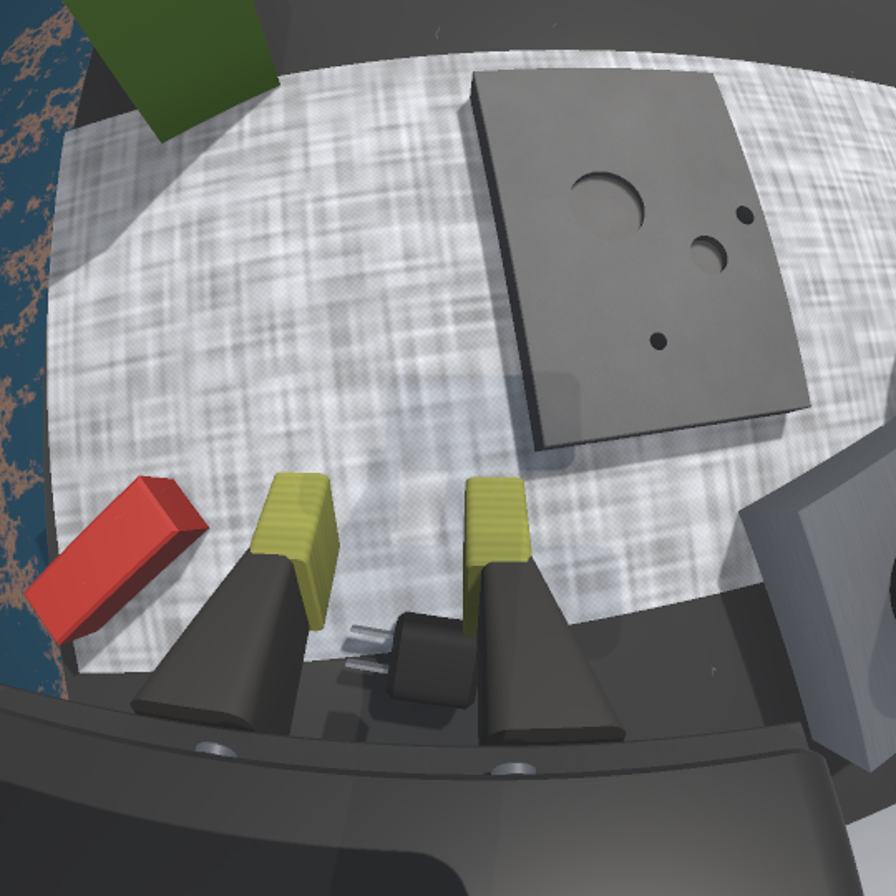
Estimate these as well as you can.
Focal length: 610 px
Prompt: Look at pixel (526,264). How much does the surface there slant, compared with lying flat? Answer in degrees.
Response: 0

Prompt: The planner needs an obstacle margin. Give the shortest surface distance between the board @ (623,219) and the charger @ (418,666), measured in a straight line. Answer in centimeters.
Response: 6.6

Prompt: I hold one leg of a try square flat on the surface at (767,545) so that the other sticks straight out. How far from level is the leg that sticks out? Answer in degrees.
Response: 0

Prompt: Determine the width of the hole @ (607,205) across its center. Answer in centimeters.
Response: 3.1

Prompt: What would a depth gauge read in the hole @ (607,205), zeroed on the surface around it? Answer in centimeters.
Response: 0.4

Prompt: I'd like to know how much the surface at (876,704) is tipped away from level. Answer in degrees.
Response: 0

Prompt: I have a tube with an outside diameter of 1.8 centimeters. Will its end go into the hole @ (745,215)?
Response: no

